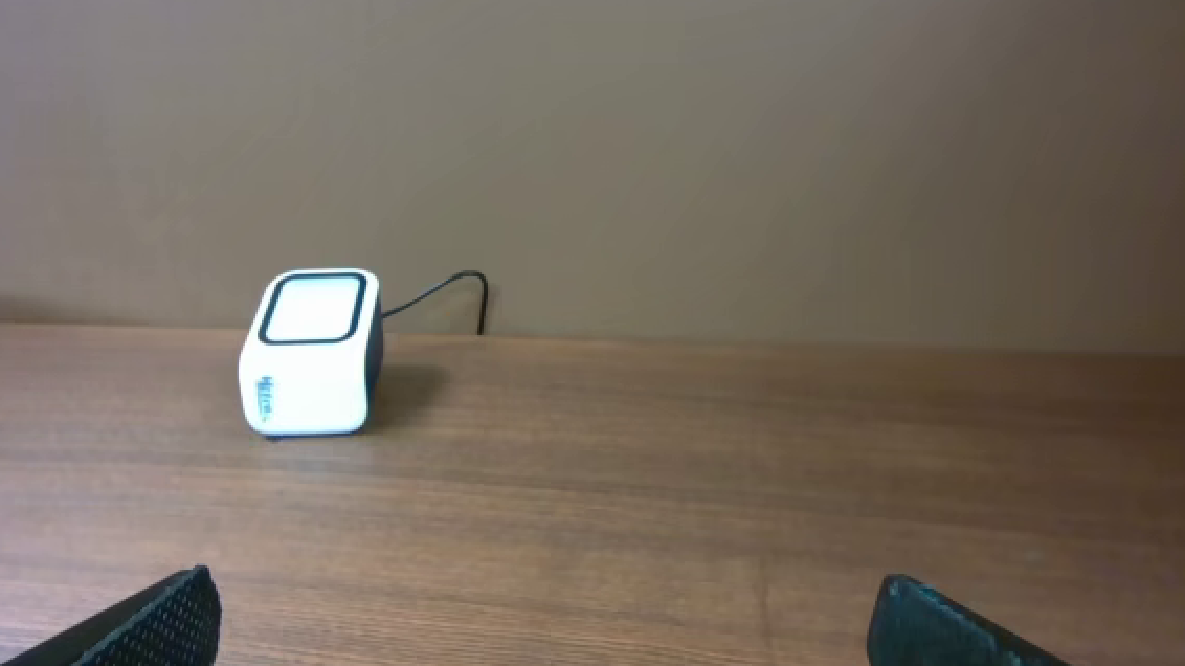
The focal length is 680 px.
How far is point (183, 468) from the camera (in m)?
0.456
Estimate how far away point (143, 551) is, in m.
0.381
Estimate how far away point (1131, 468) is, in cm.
43.6
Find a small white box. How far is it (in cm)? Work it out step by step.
Position in the image: (310, 357)
Edges: (241, 352), (382, 352)
Span in pixels = 382 − 241 = 141 px
Real span ≈ 9.7 cm
Depth = focal length × real span ÷ span in pixels = 680 × 9.7 ÷ 141 = 46.8 cm
